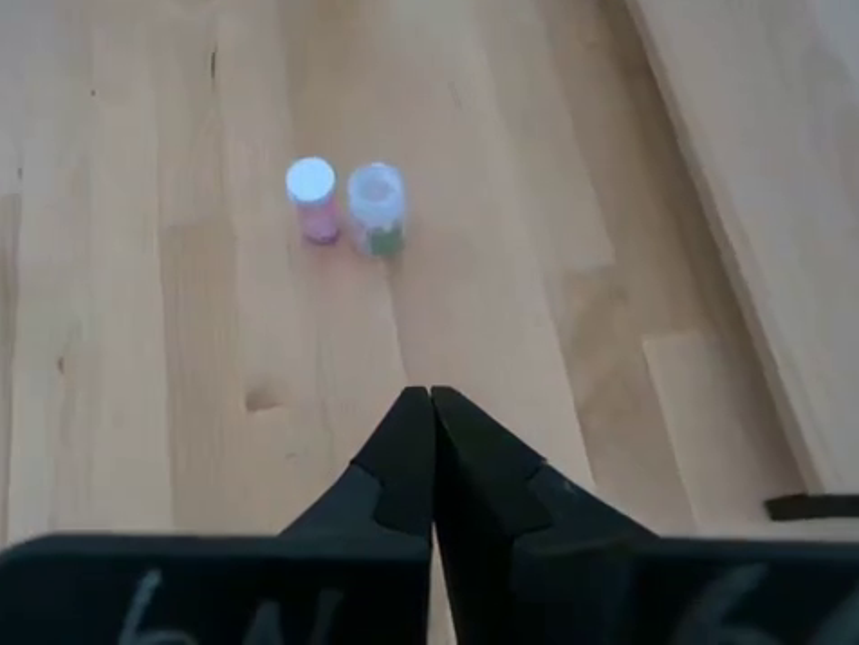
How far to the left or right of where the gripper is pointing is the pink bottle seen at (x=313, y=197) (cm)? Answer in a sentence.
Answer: The left/right gap between the gripper fingers and the pink bottle seen at (x=313, y=197) measures 4cm left.
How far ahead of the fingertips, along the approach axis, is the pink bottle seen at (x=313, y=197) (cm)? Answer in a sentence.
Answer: In the pointing direction, the distance still to close between the jaws and the pink bottle seen at (x=313, y=197) is 22cm.
